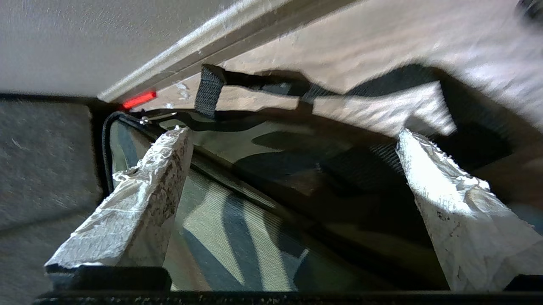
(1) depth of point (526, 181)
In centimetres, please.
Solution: 20.8 centimetres from the camera.
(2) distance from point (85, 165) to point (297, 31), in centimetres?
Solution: Best guess: 57.9 centimetres.
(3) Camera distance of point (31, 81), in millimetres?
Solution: It's 491 millimetres away.
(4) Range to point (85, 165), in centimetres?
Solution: 62.8 centimetres from the camera.
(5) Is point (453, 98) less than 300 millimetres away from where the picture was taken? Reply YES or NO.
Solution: YES
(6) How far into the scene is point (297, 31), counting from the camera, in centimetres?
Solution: Somewhere near 32.8 centimetres.
